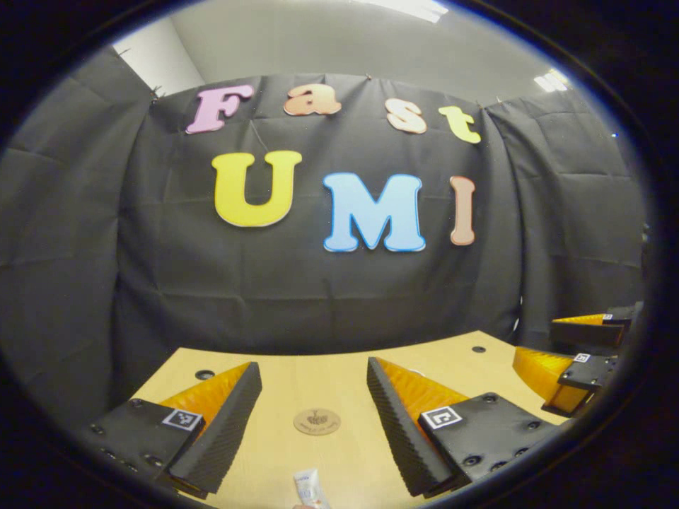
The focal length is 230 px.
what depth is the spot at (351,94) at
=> 82.6 cm.
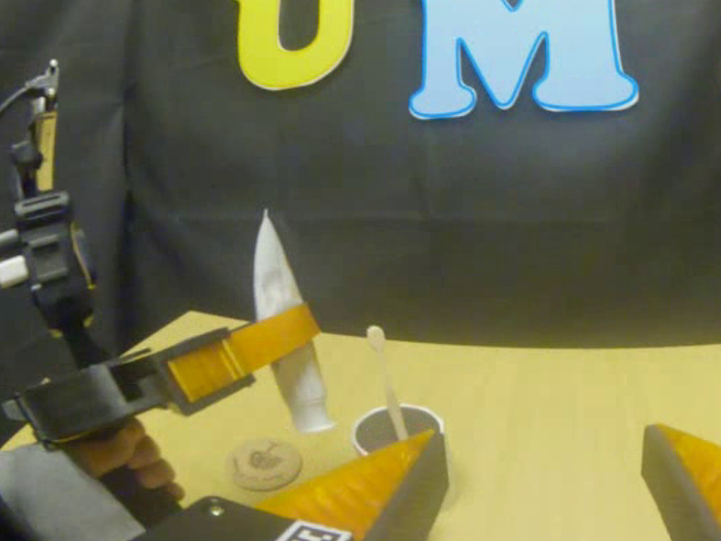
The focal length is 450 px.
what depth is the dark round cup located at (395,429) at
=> 37.4 cm.
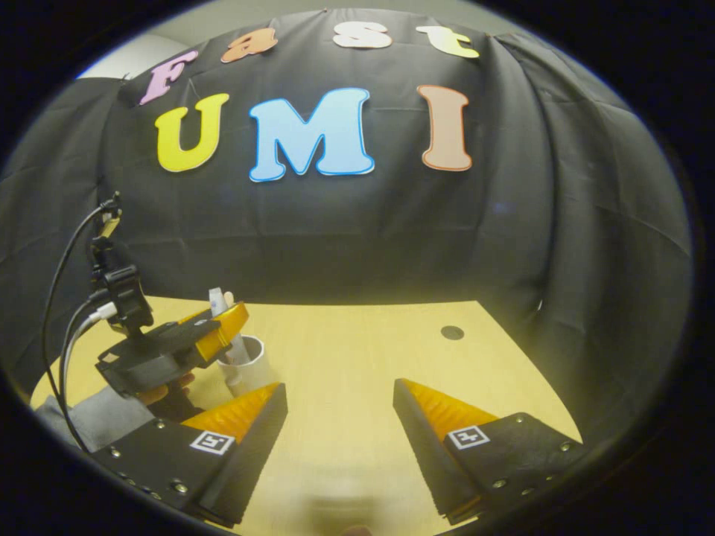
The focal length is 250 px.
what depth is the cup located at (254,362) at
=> 28.0 cm.
